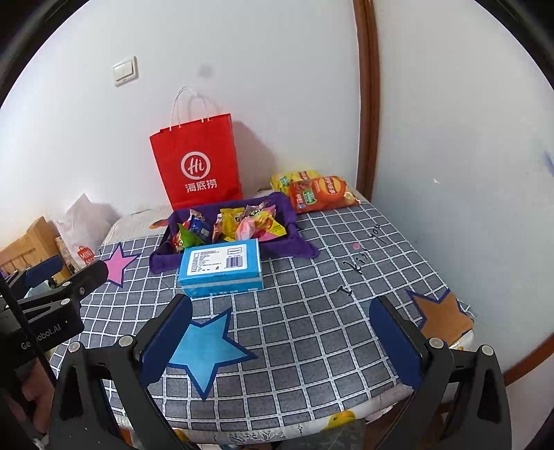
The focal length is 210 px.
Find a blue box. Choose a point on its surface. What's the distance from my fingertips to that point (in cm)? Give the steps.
Where the fingertips would meet: pixel (282, 294), depth: about 12.9 cm
Blue box: pixel (219, 268), depth: about 36.4 cm
Ahead = object depth - fingertip depth = 36.4 - 12.9 = 23.5 cm
Right of the fingertips: about -11.0 cm
Down from the fingertips: about 2.2 cm
Distance = sqrt(ahead^2 + right^2 + down^2) = sqrt(23.5^2 + (-11.0)^2 + 2.2^2) = 26.0 cm
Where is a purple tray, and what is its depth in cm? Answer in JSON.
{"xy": [301, 242], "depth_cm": 44.9}
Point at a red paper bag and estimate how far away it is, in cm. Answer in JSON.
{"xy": [197, 166], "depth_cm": 53.3}
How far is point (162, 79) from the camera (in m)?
0.441
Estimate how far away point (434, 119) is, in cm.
38.5
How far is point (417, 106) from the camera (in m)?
0.420
